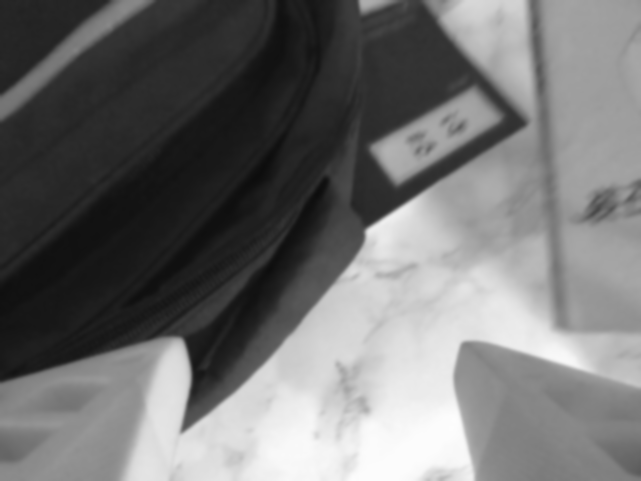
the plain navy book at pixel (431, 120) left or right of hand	right
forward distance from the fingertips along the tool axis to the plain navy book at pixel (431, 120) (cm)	19.7
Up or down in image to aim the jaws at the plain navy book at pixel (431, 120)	up
